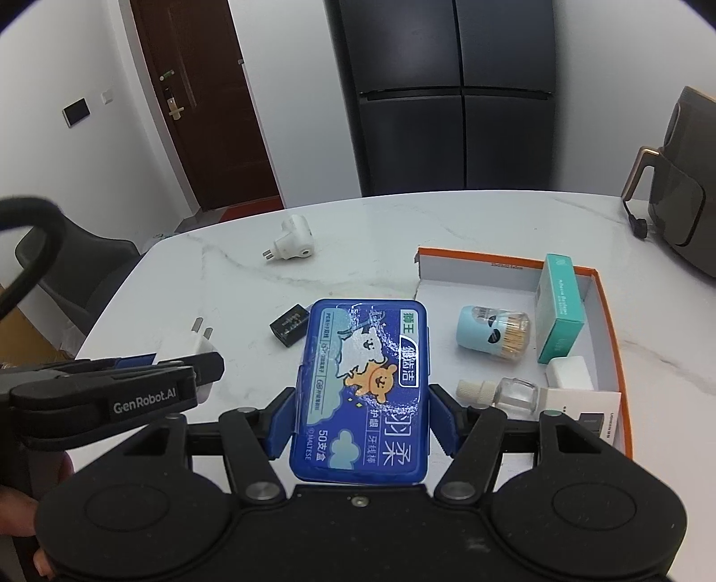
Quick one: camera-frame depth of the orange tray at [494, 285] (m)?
roughly 0.40 m

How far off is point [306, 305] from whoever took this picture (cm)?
roughly 44 cm

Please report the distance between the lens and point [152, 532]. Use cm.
roughly 4 cm

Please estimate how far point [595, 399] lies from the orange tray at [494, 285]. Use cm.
roughly 20 cm

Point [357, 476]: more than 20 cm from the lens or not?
no

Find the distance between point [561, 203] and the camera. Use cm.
roughly 53 cm

